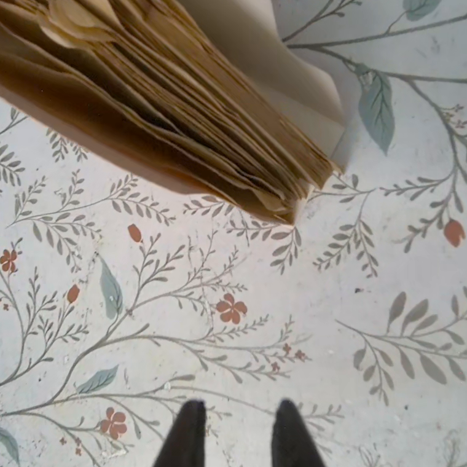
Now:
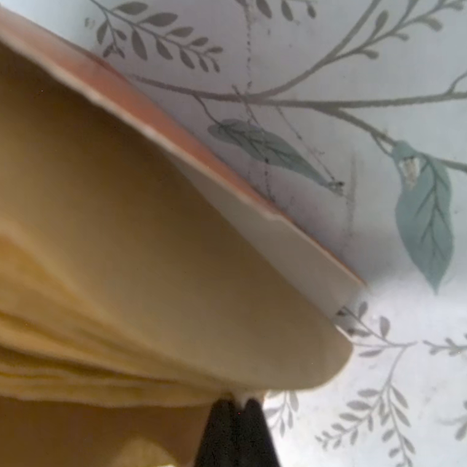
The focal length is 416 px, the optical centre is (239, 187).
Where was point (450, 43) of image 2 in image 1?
[386, 5]
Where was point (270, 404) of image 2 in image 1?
[282, 242]
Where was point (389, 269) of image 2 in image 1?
[357, 143]
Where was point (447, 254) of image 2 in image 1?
[391, 130]
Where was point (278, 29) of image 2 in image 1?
[285, 4]
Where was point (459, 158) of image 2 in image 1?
[395, 70]
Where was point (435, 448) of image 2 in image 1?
[391, 260]
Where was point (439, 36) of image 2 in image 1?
[379, 1]
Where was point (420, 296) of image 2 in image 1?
[376, 158]
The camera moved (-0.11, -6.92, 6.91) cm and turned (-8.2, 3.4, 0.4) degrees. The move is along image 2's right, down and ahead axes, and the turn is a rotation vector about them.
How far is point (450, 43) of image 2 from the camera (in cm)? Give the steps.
Same point in image 1: (386, 5)
Lens distortion: small, but non-square pixels can throw off triangulation
Estimated depth ≈ 11.1 cm
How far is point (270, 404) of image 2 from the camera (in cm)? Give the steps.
Same point in image 1: (282, 242)
Lens distortion: small, but non-square pixels can throw off triangulation
Estimated depth ≈ 13.3 cm
